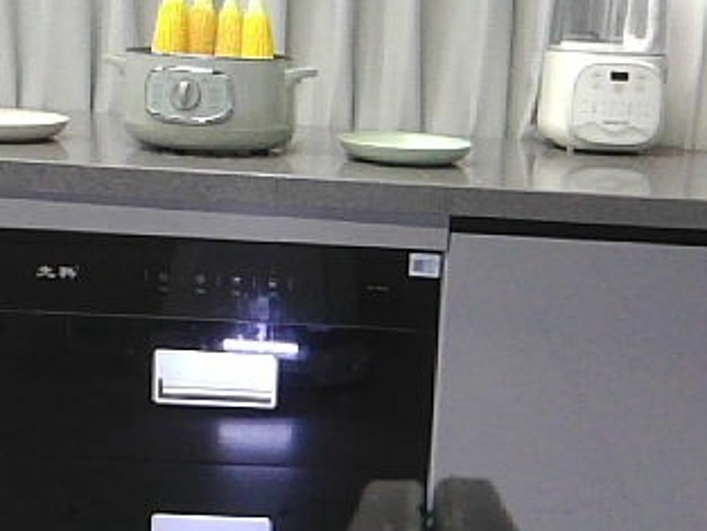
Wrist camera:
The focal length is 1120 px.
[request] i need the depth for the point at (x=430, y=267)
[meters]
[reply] The depth is 1.479 m.
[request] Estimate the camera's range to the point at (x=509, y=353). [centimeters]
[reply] That's 150.0 cm.
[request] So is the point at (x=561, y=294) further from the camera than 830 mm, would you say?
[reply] Yep
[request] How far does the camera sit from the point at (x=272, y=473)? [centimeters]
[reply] About 156.1 cm from the camera.
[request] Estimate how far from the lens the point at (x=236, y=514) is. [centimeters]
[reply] Estimated at 157.7 cm.
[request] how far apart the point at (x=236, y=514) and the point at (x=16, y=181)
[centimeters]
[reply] Just about 53.0 cm.
